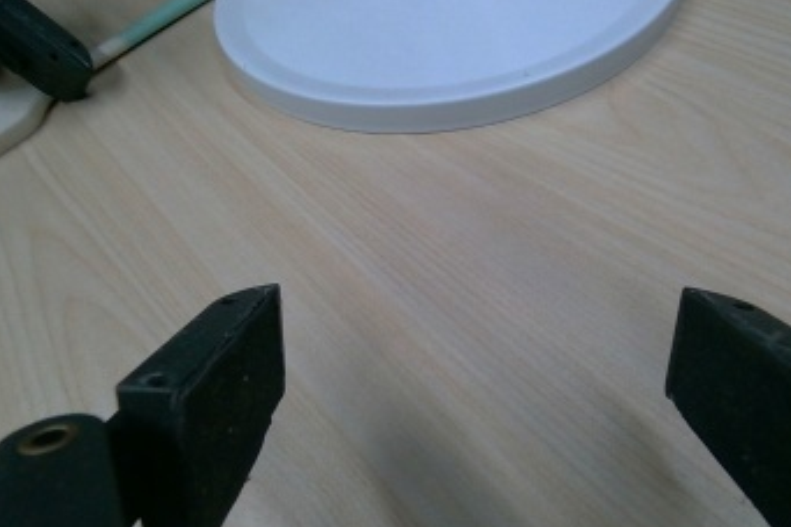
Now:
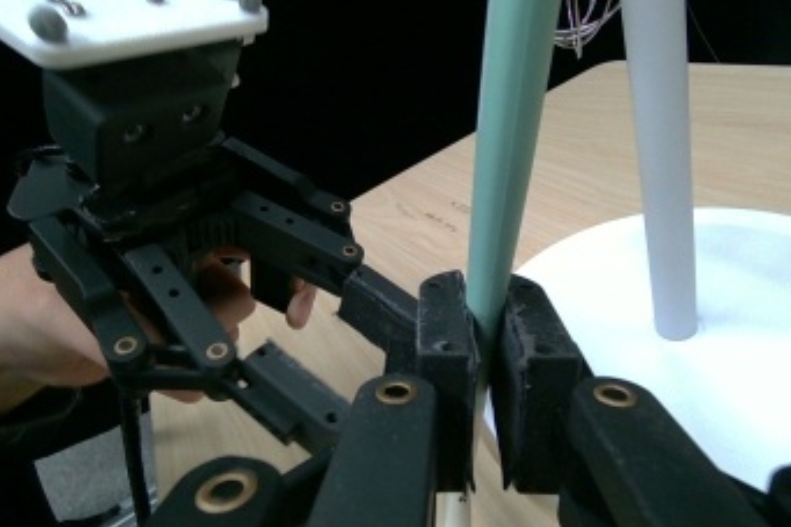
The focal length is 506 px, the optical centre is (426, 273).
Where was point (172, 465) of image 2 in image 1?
out of view
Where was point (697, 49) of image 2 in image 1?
out of view
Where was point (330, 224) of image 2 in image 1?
moved
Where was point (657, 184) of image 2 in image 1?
out of view
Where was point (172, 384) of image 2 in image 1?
moved
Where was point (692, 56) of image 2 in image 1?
out of view
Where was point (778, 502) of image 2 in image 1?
on the gripper
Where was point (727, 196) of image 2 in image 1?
out of view
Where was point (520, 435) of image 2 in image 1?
on the gripper
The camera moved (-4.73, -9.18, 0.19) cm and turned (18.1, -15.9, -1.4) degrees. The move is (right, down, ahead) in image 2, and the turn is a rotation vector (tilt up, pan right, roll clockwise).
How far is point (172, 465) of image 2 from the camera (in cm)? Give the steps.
Match in image 1: out of view, so can't triangulate
Depth by eye ≈ 29.9 cm
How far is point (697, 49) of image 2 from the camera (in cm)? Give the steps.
Match in image 1: out of view, so can't triangulate
Depth by eye ≈ 133.8 cm
